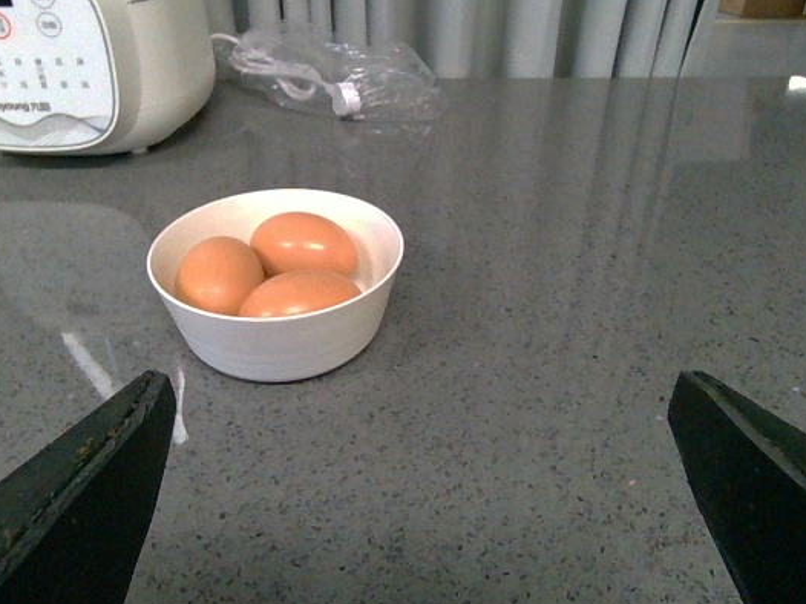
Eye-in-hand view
**In 3D, how far are the fingertips from the white bowl located at x=296, y=347 in centimeters?**
15.3 centimetres.

**distance left right from fingers to the orange-brown egg located at x=290, y=242 in centimeters?**
Left 4.4 centimetres.

**How far in front of the end effector tip, along its axis, is the orange-brown egg located at x=290, y=242 in centimeters?**
18.8 centimetres.

